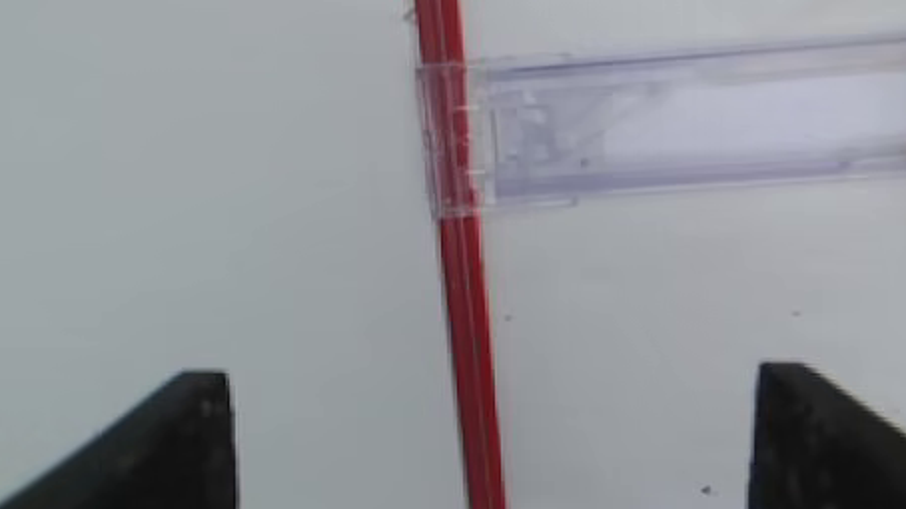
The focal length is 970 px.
Q1. Where does the red plastic strip @ (448, 198) sit laterally compared with the fingertips? Report lengths in cm.
A1. 1.0cm left

Q2. Given the gripper's current pointing direction, how far ahead of the fingertips is the red plastic strip @ (448, 198)?
[A] 13.1cm [B] 39.0cm [C] 27.1cm [D] 18.8cm
A2. [A] 13.1cm

